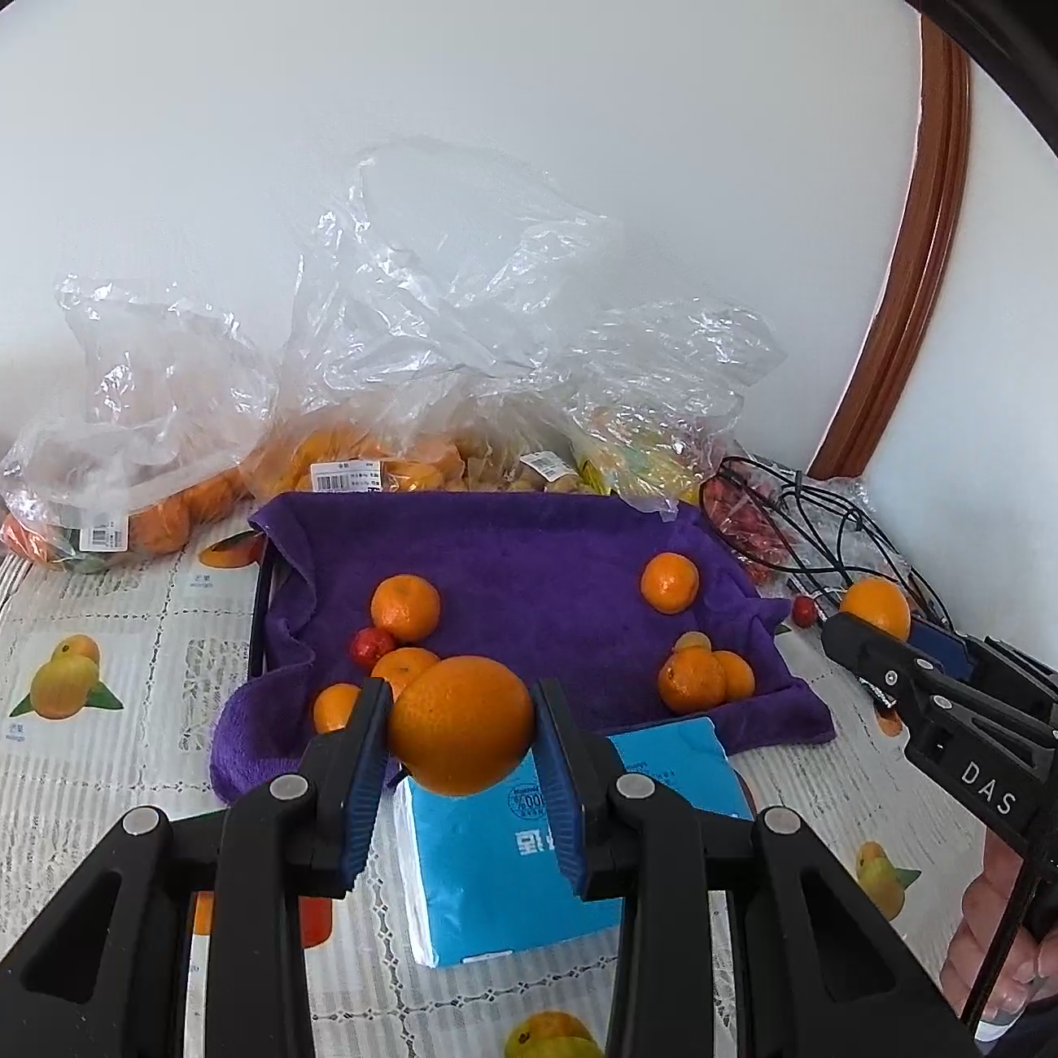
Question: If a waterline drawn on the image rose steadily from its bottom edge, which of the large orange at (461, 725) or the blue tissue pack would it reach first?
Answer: the blue tissue pack

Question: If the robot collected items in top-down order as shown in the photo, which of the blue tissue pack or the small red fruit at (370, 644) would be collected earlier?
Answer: the small red fruit

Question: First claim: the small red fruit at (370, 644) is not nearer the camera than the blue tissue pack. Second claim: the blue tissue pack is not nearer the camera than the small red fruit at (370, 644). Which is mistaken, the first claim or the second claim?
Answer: the second claim

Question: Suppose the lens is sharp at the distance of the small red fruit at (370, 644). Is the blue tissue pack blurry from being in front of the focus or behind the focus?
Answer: in front of the focus

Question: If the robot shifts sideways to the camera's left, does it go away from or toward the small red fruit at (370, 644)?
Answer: toward

